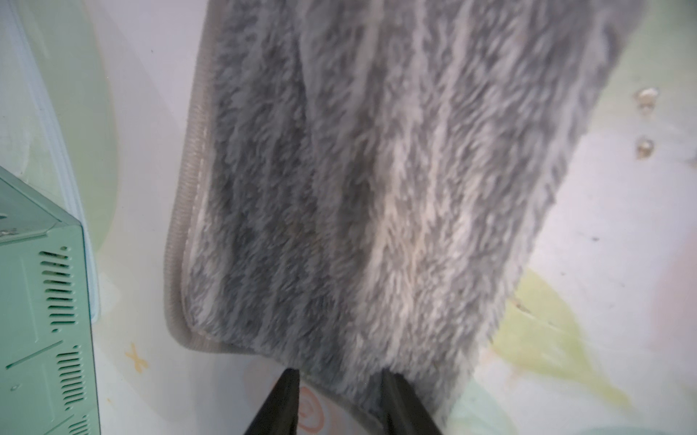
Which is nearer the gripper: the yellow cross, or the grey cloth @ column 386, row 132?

The grey cloth

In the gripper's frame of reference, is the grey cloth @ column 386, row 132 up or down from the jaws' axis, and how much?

Up by 7.9 cm

